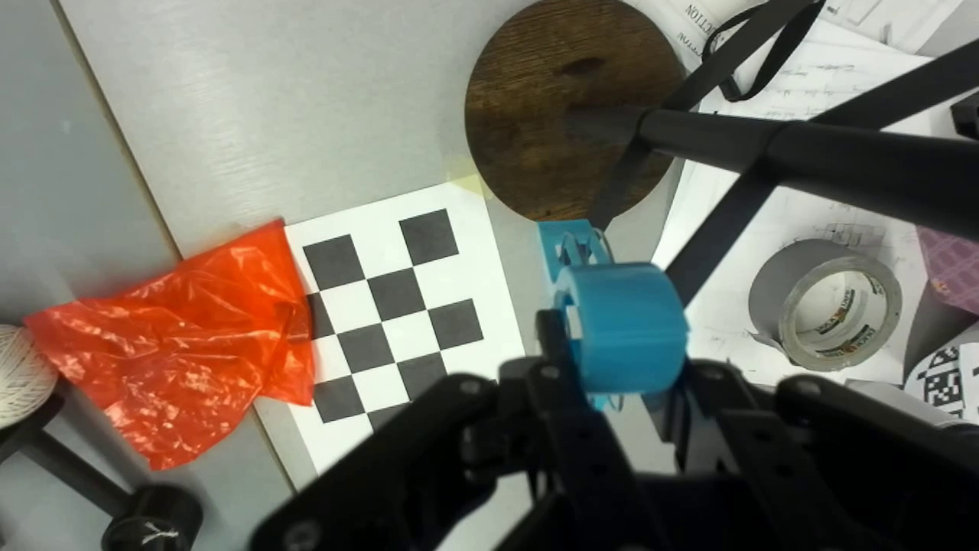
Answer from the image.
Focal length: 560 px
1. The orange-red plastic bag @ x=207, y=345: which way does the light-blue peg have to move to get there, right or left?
left
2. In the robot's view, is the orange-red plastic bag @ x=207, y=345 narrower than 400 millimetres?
yep
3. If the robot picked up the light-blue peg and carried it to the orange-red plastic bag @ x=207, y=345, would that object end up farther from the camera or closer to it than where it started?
farther
